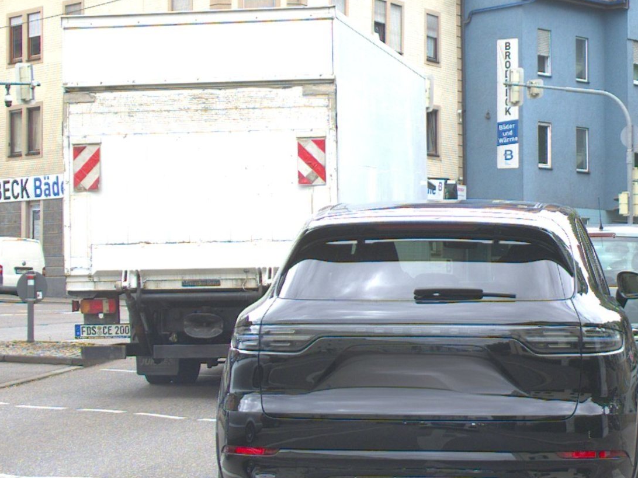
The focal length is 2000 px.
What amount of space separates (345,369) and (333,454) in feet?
1.41

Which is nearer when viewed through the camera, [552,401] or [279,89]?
[552,401]

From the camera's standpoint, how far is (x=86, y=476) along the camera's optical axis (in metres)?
12.4

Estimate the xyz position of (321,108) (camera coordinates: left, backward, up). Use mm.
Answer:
(-21, -17619, 1137)

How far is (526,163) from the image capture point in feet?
228

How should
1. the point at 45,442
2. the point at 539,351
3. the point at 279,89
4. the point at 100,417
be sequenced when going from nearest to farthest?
the point at 539,351
the point at 45,442
the point at 100,417
the point at 279,89

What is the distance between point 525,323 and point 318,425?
97 cm

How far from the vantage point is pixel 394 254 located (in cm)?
856

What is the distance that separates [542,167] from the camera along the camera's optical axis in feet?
228

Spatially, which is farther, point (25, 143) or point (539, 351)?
point (25, 143)

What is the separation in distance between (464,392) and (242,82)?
9.69 metres

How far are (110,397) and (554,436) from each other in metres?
10.4

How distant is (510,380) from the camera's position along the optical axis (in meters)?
8.29

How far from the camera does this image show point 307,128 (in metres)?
17.6

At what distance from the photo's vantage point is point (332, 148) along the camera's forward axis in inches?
695

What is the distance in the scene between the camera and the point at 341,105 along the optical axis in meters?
17.6

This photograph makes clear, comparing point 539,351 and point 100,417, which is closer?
point 539,351

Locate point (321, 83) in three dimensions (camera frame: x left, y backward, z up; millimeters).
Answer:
(-24, -17654, 1368)

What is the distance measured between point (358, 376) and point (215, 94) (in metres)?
9.95

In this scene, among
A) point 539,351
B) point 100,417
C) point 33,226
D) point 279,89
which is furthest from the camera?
point 33,226

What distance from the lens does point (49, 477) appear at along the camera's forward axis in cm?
1222

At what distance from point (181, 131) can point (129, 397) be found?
2534 mm

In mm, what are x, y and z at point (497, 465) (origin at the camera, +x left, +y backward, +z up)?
(-739, -8284, -933)
